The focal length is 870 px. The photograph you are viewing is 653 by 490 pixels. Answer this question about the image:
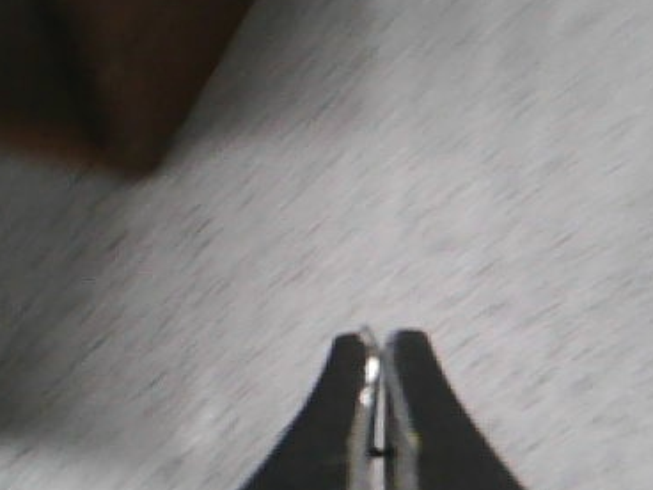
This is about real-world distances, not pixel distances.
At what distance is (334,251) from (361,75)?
79 millimetres

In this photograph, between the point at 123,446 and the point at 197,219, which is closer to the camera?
the point at 123,446

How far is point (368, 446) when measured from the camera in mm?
89

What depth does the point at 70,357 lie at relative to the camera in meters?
0.27

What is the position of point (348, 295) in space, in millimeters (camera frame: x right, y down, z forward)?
(7, 15, 271)

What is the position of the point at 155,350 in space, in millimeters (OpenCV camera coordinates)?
(-50, 31, 266)

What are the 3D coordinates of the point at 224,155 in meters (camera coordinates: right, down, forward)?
(-0.036, -0.031, 0.305)

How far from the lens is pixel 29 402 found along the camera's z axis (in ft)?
0.85

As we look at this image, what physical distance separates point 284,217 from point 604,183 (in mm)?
108

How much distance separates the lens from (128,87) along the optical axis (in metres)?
0.27

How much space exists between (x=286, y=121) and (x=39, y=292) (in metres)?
0.10

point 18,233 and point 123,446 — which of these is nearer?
point 123,446

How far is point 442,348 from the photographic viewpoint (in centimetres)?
25.8

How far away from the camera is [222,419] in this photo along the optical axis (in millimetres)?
253

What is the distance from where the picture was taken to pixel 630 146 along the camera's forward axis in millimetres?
295

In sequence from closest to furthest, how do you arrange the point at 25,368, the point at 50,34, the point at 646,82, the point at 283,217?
the point at 50,34, the point at 25,368, the point at 283,217, the point at 646,82

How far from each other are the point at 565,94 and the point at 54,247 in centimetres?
18.4

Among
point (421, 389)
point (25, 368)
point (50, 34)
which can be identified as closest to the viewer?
point (421, 389)

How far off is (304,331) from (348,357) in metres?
0.16

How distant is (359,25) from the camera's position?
0.34m

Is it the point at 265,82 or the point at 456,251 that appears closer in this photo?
the point at 456,251

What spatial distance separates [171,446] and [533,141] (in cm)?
15.4

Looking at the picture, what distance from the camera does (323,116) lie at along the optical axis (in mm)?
312
